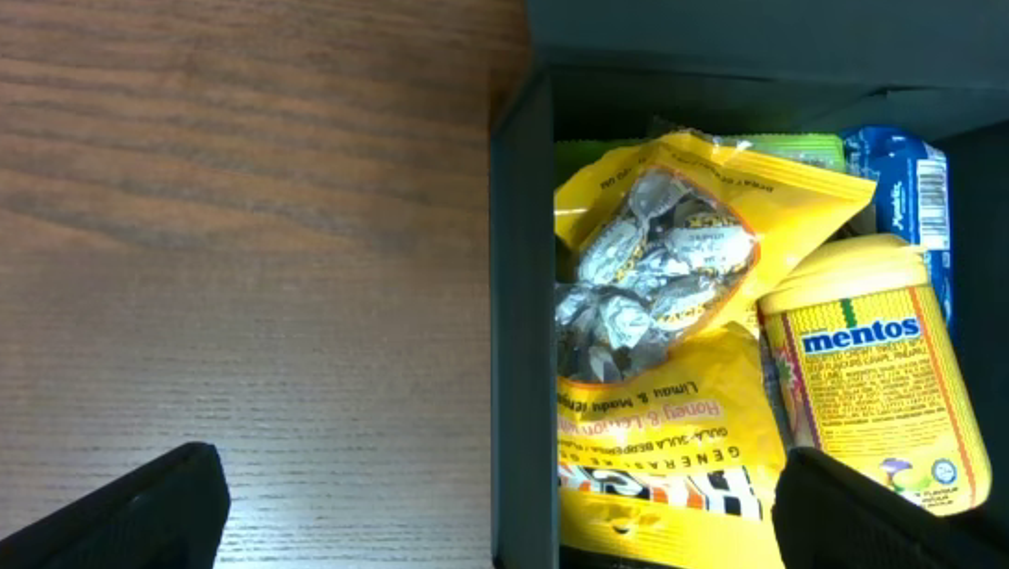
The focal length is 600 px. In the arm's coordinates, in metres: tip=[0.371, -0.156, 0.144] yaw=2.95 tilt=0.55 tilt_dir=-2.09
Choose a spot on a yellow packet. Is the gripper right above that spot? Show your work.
Yellow packet: at (769, 202)
Going straight down, the gripper lands at: (419, 371)
Error right in the image ~ 0.100 m
Error up in the image ~ 0.059 m
Image right, in the arm's axes = (cos(yaw), sin(yaw)) = (cos(2.95), sin(2.95)) = (-0.982, 0.190)
Image up, in the arm's axes = (-sin(yaw), cos(yaw)) = (-0.190, -0.982)
Move = error right * image right + error up * image up = 0.100 * (-0.982, 0.190) + 0.059 * (-0.190, -0.982) = (-0.109, -0.039) m
Goal = tip + move = (0.371, -0.156) + (-0.109, -0.039) = (0.262, -0.195) m
Length of the move = sqrt((-0.109)**2 + (-0.039)**2) = 0.116 m
Lined up (within 0.02 m)? 0.116 >= 0.02, so no
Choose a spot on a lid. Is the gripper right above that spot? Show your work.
Lid: at (884, 8)
Going straight down, the gripper lands at: (419, 371)
Error right in the image ~ 0.155 m
Error up in the image ~ 0.133 m
Image right, in the arm's axes = (cos(yaw), sin(yaw)) = (cos(2.95), sin(2.95)) = (-0.982, 0.190)
Image up, in the arm's axes = (-sin(yaw), cos(yaw)) = (-0.190, -0.982)
Move = error right * image right + error up * image up = 0.155 * (-0.982, 0.190) + 0.133 * (-0.190, -0.982) = (-0.177, -0.101) m
Goal = tip + move = (0.371, -0.156) + (-0.177, -0.101) = (0.194, -0.257) m
Length of the move = sqrt((-0.177)**2 + (-0.101)**2) = 0.204 m
Lined up (within 0.02 m)? 0.204 >= 0.02, so no
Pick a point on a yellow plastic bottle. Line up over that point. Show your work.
Yellow plastic bottle: at (880, 406)
Going straight down, the gripper lands at: (419, 371)
Error right in the image ~ 0.144 m
Error up in the image ~ -0.005 m
Image right, in the arm's axes = (cos(yaw), sin(yaw)) = (cos(2.95), sin(2.95)) = (-0.982, 0.190)
Image up, in the arm's axes = (-sin(yaw), cos(yaw)) = (-0.190, -0.982)
Move = error right * image right + error up * image up = 0.144 * (-0.982, 0.190) + (-0.005) * (-0.190, -0.982) = (-0.140, 0.032) m
Goal = tip + move = (0.371, -0.156) + (-0.140, 0.032) = (0.231, -0.124) m
Length of the move = sqrt((-0.140)**2 + 0.032**2) = 0.144 m
Lined up already (within 0.02 m)? 0.144 >= 0.02, so no
